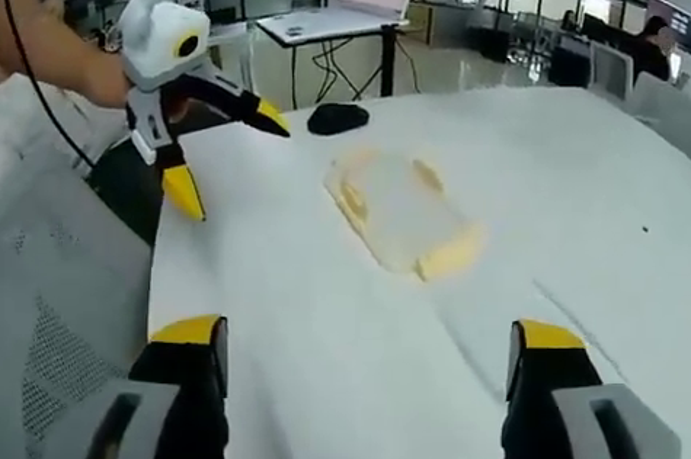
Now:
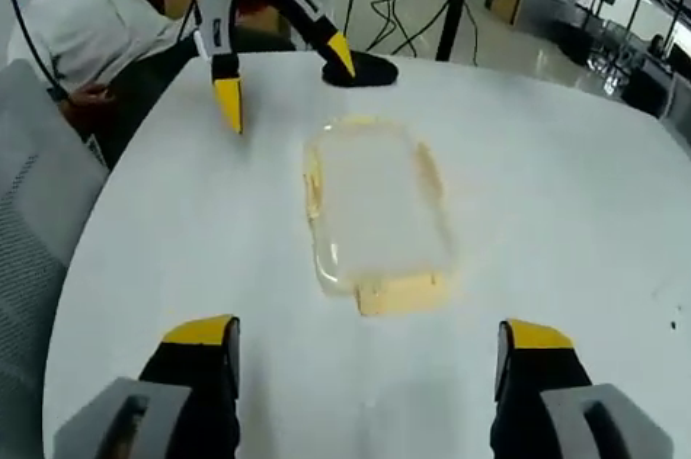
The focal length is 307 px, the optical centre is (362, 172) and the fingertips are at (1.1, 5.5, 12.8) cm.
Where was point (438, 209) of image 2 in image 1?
[444, 200]
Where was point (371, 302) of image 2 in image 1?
[427, 269]
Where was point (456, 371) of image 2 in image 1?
[505, 308]
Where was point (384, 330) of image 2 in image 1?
[442, 288]
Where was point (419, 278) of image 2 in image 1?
[454, 245]
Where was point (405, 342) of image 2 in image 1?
[461, 289]
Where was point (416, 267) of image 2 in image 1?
[447, 239]
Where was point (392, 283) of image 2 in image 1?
[436, 252]
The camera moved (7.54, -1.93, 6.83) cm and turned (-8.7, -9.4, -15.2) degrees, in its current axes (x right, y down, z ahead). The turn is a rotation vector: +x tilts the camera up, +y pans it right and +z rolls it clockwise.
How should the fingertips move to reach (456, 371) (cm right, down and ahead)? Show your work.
Match in image 1: (505, 308)
Lens distortion: too large to triangulate
Depth by eye ≈ 16.2 cm
Right of the camera ≈ 6.0 cm
Down from the camera ≈ 12.9 cm
Offset = (right, down, depth) - fingertips = (6.0, 12.9, 16.2) - (1.1, 5.5, 12.8) = (4.9, 7.4, 3.4) cm
Between the fingers? no
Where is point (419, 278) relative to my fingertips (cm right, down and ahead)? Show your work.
Match in image 1: (454, 245)
Lens distortion: small
Corrected for the turn = (454, 245) rotated by (8.7, 9.4, 15.2) degrees = (490, 229)
Shift in x = 490 - 419 = 71 px
Pixels from centre = 490 - 362 = 128 px
Depth = (focal length × move right - pixels from centre × move ahead) / shift = (307 × 7.54 - 128 × 6.83) / 71 = (2314.78 - 874.24) / 71 = 1440.54 / 71 = 20.3 cm
Right of the camera ≈ 4.0 cm
Down from the camera ≈ 7.4 cm
Offset = (right, down, depth) - fingertips = (4.0, 7.4, 20.3) - (1.1, 5.5, 12.8) = (2.9, 1.9, 7.5) cm
Between the fingers? no
